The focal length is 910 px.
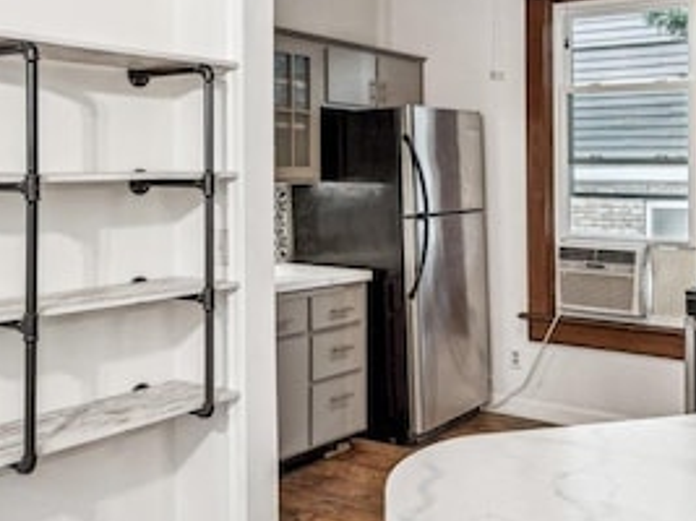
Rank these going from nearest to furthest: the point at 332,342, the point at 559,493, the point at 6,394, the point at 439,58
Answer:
the point at 559,493 → the point at 6,394 → the point at 332,342 → the point at 439,58

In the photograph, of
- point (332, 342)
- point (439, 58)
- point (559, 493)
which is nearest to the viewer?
point (559, 493)

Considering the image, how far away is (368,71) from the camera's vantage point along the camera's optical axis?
4.82 meters

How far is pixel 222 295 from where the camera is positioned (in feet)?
9.55

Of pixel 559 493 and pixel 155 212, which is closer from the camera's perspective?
pixel 559 493

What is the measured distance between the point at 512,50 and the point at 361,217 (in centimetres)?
132

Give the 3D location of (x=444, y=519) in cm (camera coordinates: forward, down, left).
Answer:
(127, 35, -13)

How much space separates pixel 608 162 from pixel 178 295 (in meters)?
2.86

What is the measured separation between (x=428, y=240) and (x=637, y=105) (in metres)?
1.33

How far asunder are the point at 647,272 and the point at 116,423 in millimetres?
3020

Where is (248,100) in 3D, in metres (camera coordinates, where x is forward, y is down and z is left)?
(2.89, -0.51, 0.31)

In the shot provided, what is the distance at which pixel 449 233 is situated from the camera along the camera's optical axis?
473 centimetres

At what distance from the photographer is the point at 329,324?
4.38 metres

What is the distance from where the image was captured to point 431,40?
5253mm

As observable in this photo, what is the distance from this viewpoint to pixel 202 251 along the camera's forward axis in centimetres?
292

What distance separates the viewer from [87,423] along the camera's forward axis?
2.62m

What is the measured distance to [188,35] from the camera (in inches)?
115

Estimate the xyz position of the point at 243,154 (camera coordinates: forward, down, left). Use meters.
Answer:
(2.89, -0.34, 0.33)

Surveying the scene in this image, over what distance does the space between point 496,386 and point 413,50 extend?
2.02 m

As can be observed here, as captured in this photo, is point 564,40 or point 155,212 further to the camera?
point 564,40

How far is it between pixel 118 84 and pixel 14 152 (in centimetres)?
40

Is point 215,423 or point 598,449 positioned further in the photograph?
point 215,423

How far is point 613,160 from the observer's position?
477cm
